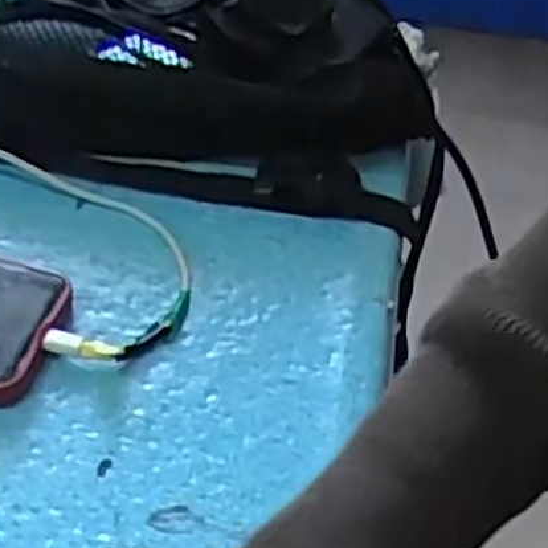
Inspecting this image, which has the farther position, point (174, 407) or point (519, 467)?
point (174, 407)

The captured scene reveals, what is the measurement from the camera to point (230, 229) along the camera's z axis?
1.738 ft

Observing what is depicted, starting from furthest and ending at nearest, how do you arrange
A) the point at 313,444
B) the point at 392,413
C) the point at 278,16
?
1. the point at 278,16
2. the point at 313,444
3. the point at 392,413

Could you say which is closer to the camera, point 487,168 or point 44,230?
point 44,230

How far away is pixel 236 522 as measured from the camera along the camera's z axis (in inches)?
15.92

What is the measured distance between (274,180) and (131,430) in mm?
167

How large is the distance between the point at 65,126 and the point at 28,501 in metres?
0.225

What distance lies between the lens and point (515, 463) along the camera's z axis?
14.30 inches

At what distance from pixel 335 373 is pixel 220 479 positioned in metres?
0.080

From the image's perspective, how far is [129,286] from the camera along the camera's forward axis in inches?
19.63

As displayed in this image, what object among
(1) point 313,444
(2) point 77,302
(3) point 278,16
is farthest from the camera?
(3) point 278,16

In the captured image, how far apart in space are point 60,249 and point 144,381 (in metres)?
0.095

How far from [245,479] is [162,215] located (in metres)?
0.169

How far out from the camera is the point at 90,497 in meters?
0.408

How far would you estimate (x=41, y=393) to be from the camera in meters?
0.444

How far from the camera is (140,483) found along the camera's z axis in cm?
41.4

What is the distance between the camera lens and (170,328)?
475mm

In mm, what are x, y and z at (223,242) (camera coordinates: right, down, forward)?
(-26, -15, 521)

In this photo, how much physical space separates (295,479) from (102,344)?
0.107m

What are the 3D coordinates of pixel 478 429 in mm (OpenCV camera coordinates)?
(70, 53, 347)

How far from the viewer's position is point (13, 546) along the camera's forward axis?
38.8cm

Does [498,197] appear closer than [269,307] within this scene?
No

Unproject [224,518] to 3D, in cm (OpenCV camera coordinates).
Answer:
(-2.0, 9.9, 40.6)
